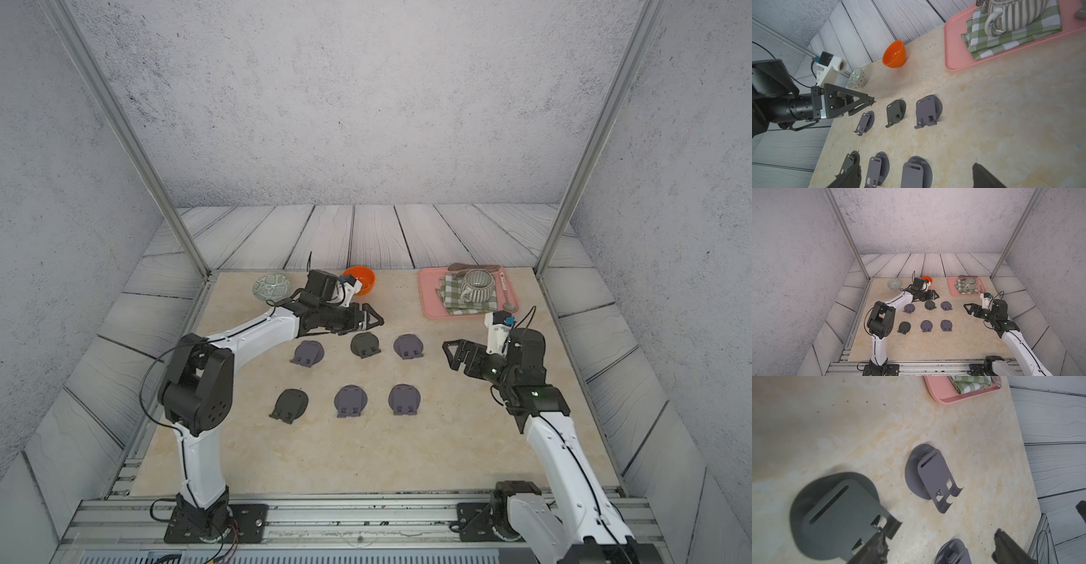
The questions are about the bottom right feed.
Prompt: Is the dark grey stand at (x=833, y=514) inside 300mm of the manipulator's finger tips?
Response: yep

